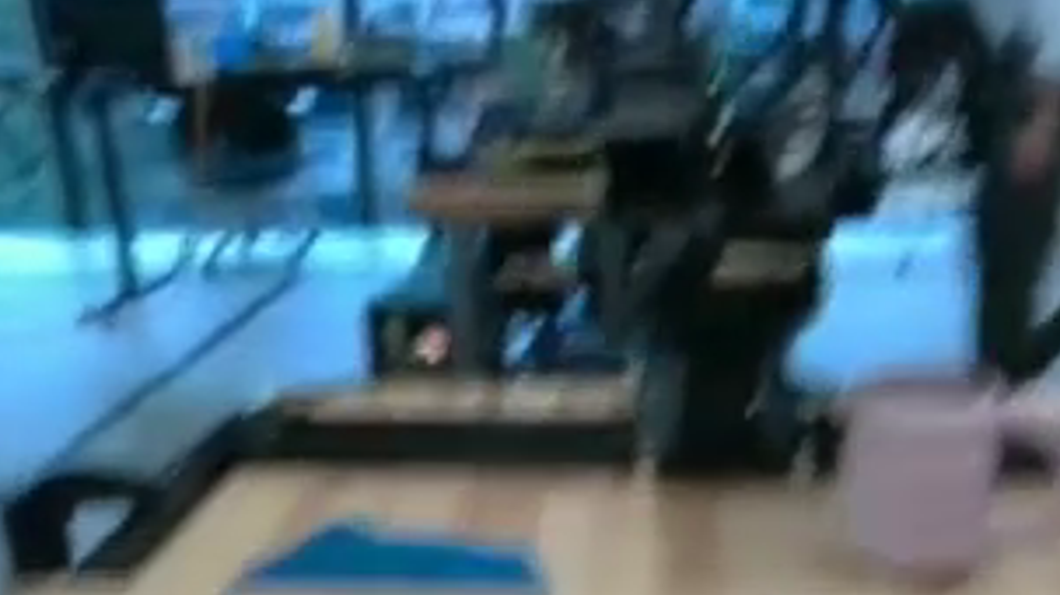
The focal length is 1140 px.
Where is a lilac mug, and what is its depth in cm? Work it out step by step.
Location: (928, 425)
Edges: (967, 383), (967, 572)
Size in the image = 572 - 383 = 189 px
Physical size ≈ 11.0 cm
Distance = focal length * physical size / size in the image = 1140 * 11.0 / 189 = 66.3 cm
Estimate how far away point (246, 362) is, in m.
3.317
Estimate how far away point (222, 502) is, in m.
0.800
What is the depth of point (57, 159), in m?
4.338
